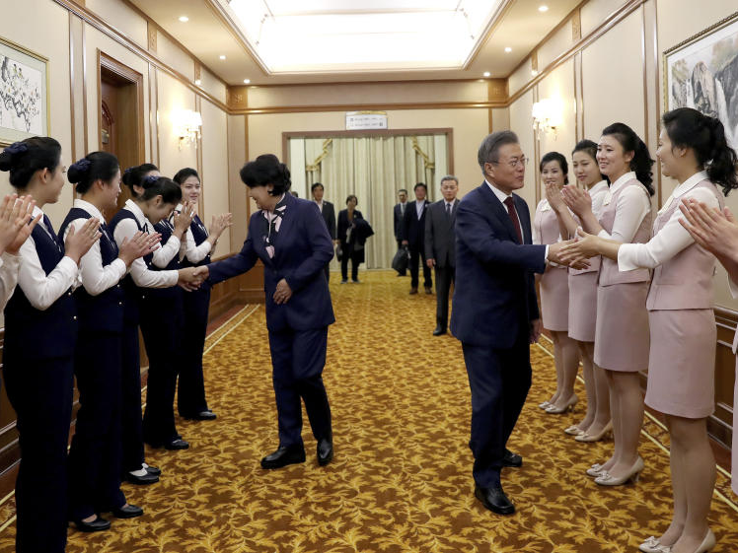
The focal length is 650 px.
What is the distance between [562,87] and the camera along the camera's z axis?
792 cm

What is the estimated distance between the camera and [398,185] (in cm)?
1635

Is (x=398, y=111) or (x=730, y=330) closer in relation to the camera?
(x=730, y=330)

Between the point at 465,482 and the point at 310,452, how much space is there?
1038mm

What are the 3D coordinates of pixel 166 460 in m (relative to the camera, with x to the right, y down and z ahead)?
(-1.26, 1.14, 4.02)

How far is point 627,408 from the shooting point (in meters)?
3.43

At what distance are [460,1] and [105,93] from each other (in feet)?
17.4

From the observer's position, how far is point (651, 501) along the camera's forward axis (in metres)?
3.30

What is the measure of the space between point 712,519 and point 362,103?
9.29 m

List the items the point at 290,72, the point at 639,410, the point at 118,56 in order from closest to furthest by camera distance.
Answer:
the point at 639,410 → the point at 118,56 → the point at 290,72

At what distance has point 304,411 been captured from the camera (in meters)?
5.10

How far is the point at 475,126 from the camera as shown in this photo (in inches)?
445

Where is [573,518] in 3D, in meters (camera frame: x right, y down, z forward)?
(0.98, 1.16, 3.14)

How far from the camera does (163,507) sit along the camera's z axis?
3.35 meters

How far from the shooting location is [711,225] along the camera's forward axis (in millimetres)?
1938

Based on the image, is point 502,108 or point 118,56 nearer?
point 118,56

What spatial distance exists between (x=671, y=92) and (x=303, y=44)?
6.67 metres

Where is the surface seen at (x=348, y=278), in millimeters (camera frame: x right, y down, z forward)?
(-462, 45, 14790)

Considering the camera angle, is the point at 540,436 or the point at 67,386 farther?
the point at 540,436

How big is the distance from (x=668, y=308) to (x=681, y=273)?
5.7 inches

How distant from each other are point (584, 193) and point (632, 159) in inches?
23.0

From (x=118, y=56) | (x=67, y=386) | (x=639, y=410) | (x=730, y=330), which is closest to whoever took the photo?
(x=67, y=386)

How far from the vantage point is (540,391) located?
212 inches
